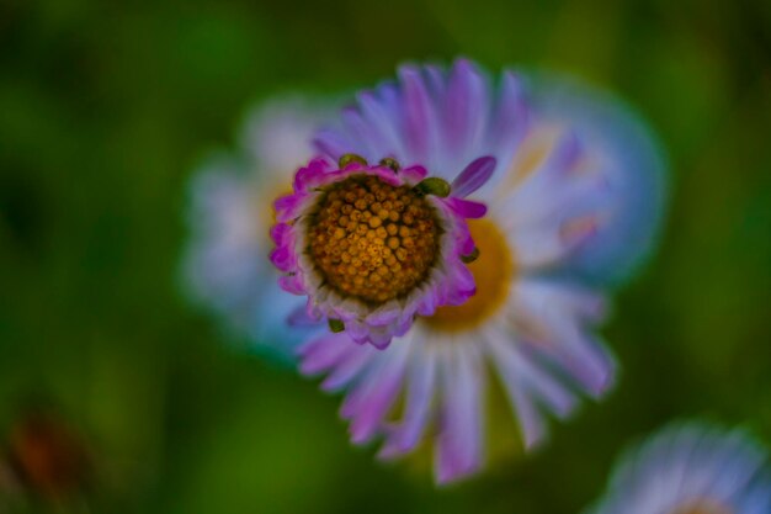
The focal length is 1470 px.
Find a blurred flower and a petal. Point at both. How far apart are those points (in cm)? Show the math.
Blurred flower: pixel (508, 268), depth ~ 10.0 cm
Petal: pixel (460, 416), depth ~ 9.9 cm
Difference across the image ~ 1.1 cm
Depth difference = 10.0 - 9.9 = 0.1 cm
Distance = sqrt(difference across the image**2 + depth difference**2) = sqrt(1.1**2 + 0.1**2) = 1.1 cm
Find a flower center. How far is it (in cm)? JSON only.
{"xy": [373, 238], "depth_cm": 8.6}
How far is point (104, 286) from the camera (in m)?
0.132
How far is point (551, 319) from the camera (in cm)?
10.1
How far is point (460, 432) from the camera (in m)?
0.098
